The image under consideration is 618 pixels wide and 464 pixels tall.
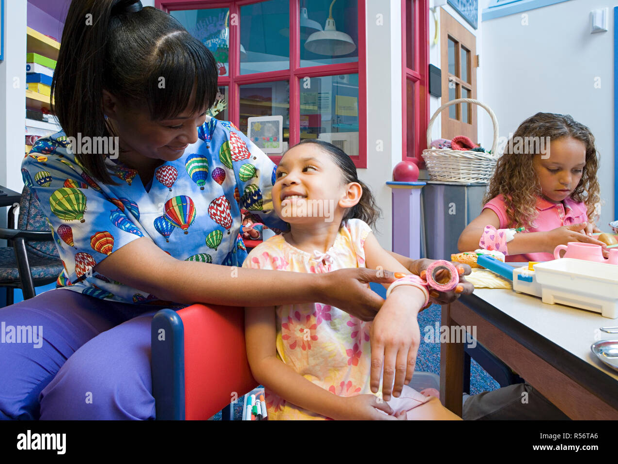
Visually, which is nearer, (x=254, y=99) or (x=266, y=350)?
(x=266, y=350)

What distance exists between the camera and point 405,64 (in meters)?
2.96

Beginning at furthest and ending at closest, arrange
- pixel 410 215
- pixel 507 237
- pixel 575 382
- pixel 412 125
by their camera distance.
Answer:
1. pixel 412 125
2. pixel 410 215
3. pixel 507 237
4. pixel 575 382

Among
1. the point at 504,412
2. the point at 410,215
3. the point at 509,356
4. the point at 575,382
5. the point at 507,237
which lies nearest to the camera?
the point at 575,382

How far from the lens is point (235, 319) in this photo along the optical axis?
0.78 meters

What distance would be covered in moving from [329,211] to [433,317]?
195 centimetres

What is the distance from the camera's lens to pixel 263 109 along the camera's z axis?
3.32 meters

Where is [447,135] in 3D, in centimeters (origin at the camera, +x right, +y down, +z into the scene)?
(116, -81, 358)

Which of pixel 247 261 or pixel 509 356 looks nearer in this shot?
pixel 509 356

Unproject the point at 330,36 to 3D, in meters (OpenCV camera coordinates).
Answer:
(0.15, -1.37, 3.00)

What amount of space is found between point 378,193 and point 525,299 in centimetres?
219

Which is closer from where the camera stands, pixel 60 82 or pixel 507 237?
pixel 60 82

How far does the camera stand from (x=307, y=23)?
10.3 feet

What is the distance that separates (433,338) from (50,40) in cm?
310

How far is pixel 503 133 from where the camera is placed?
4241 mm

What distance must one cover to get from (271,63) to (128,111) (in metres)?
2.67

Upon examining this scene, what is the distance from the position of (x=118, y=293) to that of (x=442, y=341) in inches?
29.2

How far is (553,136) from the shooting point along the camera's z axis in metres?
1.54

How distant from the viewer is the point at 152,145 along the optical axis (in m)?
0.84

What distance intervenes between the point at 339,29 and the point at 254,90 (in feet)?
2.57

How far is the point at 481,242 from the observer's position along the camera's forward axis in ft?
4.69

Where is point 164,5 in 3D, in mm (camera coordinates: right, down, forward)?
(-1170, -1834, 3459)

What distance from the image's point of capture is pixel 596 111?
369cm
